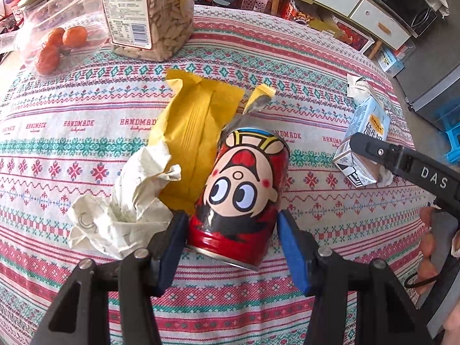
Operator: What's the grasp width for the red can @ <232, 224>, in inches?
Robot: 2
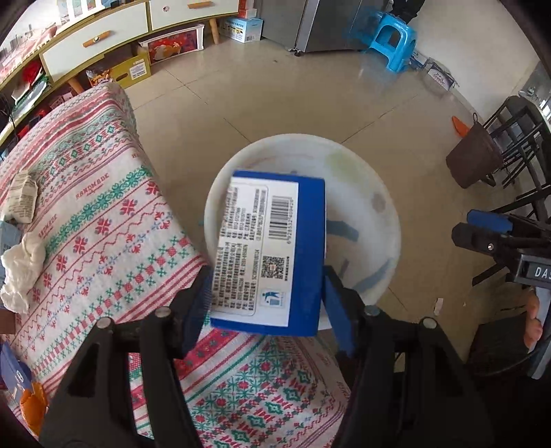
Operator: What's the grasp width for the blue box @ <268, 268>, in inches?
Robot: 2
